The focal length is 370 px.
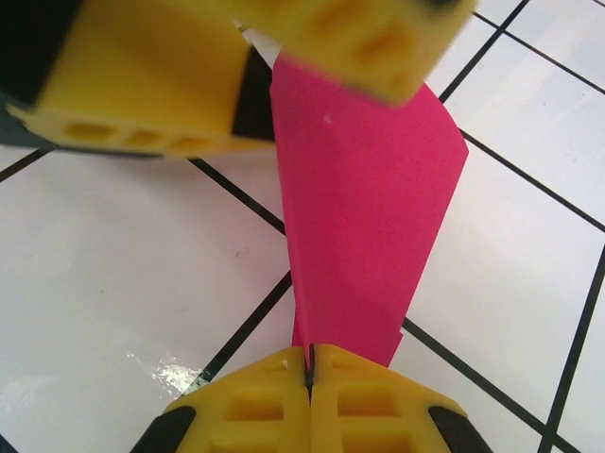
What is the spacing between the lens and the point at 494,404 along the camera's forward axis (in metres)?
0.124

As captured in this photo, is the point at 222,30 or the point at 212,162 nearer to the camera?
the point at 222,30

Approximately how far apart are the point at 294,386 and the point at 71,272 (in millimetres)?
89

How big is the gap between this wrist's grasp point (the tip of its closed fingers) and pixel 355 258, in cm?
4.8

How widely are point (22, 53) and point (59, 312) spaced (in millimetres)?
81

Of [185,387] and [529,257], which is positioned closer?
[185,387]

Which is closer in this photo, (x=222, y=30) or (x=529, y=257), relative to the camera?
(x=222, y=30)

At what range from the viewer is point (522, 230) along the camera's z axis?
16.0 centimetres

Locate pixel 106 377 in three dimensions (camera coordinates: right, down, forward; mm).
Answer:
(-57, 43, 108)

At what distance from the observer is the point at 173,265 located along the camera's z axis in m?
0.126

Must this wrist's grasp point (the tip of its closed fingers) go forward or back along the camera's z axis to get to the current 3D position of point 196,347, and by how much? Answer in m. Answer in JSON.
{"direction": "forward", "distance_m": 0.023}

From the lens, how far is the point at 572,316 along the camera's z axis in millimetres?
146

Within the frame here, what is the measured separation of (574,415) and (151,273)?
0.152 metres

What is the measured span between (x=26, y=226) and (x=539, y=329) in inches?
7.34

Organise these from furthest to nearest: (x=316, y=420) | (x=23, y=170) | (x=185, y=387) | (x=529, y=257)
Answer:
(x=529, y=257)
(x=23, y=170)
(x=185, y=387)
(x=316, y=420)

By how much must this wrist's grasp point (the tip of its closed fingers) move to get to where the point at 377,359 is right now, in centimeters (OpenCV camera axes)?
(2.3, 0.8, 3.0)

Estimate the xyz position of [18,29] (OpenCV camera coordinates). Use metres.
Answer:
(-0.046, -0.033, 0.060)

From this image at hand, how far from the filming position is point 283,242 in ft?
0.450

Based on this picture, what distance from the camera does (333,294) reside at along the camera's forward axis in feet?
0.403

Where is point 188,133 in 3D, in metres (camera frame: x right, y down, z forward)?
(-0.026, -0.022, 0.085)

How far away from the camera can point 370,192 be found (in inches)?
5.52

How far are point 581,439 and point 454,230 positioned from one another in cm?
8.2

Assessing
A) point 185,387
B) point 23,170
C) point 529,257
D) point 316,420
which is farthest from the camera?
point 529,257

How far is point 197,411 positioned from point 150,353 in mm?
57

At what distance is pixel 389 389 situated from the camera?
0.227 feet

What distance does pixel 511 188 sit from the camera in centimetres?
17.1

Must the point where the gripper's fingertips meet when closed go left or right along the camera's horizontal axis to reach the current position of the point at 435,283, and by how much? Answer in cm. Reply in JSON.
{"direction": "right", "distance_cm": 4.8}
